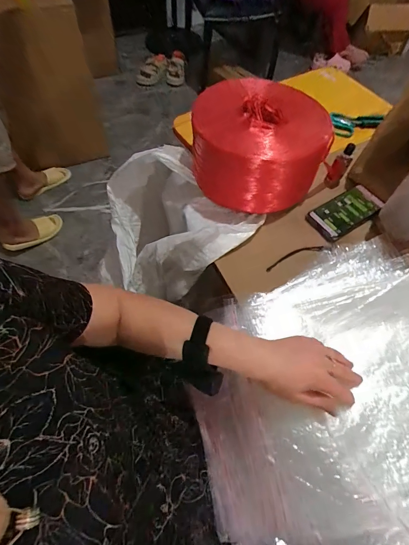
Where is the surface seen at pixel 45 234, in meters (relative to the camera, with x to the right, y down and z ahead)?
(-0.727, -0.174, 1.398)

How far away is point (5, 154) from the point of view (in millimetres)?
962

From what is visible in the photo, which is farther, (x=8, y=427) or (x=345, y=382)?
(x=345, y=382)

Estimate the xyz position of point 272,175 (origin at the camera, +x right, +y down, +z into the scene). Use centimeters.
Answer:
(11.7, -16.7, 52.8)

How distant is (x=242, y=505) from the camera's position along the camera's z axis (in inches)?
16.95

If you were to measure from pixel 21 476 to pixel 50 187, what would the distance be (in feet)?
4.828

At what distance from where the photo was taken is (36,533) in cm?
20.3

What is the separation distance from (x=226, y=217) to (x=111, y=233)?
2.896 feet

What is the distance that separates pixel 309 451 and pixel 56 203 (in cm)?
145.8

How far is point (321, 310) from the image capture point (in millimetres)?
486

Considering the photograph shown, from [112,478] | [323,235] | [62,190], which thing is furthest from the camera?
[62,190]

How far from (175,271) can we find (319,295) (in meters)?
0.288

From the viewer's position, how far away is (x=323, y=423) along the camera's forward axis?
413 millimetres

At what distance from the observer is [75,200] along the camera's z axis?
4.746 ft

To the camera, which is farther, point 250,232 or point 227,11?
point 227,11

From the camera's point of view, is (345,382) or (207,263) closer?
(345,382)

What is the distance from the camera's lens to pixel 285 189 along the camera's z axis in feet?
1.835

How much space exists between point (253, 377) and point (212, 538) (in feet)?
0.859

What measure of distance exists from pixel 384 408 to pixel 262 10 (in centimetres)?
182.6

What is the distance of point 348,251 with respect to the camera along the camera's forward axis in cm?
56.1

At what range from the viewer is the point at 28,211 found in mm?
1433

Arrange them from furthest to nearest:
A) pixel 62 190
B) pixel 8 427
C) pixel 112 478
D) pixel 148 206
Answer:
pixel 62 190 → pixel 148 206 → pixel 112 478 → pixel 8 427

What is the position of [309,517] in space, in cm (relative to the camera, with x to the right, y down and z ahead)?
(12.9, 30.0, 37.5)
